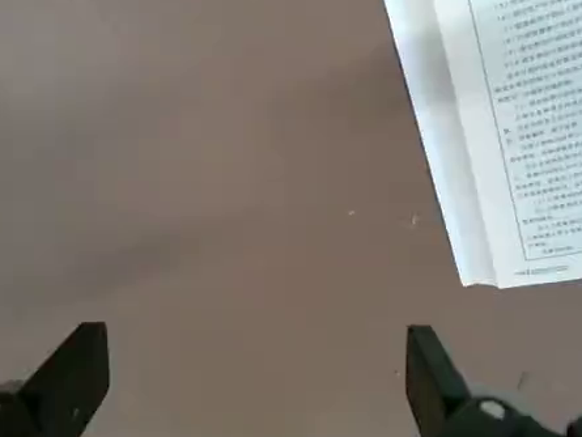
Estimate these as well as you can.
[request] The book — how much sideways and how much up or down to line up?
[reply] 6.3 in right; 2.9 in up
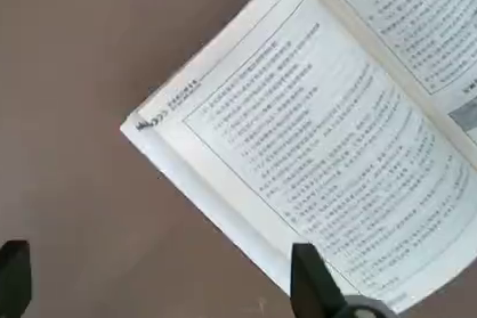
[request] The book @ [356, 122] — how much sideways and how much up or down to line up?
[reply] 4.6 in right; 0.9 in up
